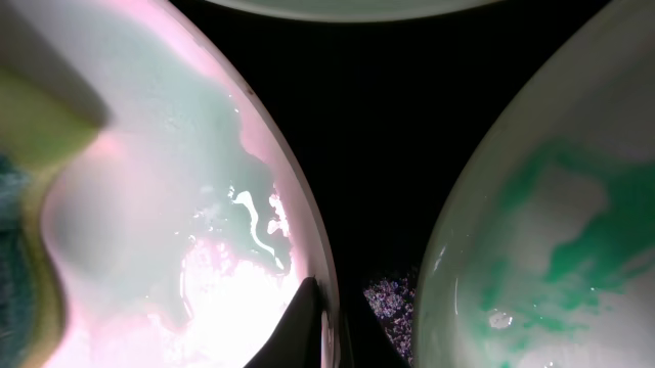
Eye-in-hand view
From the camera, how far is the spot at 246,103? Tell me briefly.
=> Approximately 3.5 in.
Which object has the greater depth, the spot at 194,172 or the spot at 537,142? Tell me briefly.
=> The farther one is the spot at 194,172.
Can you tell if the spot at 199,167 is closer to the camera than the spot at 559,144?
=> no
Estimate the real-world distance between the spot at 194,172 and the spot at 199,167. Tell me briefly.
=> Estimated: 0.1 in.
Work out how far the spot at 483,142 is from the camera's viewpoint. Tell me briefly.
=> About 3.1 in from the camera.
